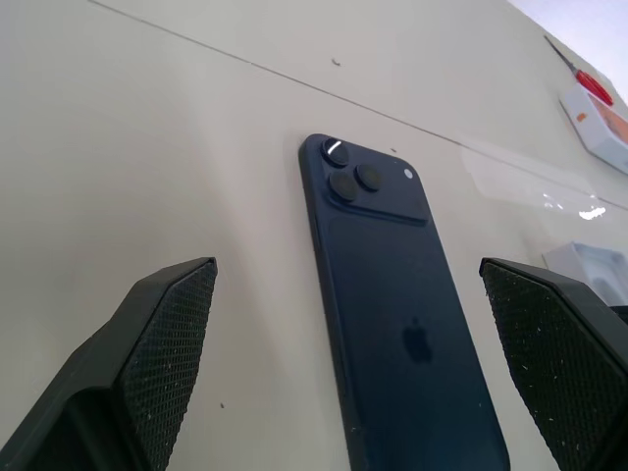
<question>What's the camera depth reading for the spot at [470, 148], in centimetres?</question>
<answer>30.3 centimetres</answer>
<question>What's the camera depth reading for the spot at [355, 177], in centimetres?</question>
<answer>18.8 centimetres</answer>
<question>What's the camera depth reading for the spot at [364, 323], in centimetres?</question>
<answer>15.3 centimetres</answer>
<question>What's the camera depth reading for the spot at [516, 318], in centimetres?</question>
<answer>8.5 centimetres</answer>
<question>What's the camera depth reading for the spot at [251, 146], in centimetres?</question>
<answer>17.9 centimetres</answer>
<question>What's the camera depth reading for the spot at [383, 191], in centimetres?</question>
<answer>19.7 centimetres</answer>
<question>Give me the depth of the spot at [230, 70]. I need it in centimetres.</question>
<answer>19.4 centimetres</answer>
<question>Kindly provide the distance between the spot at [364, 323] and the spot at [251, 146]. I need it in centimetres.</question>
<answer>9.4 centimetres</answer>
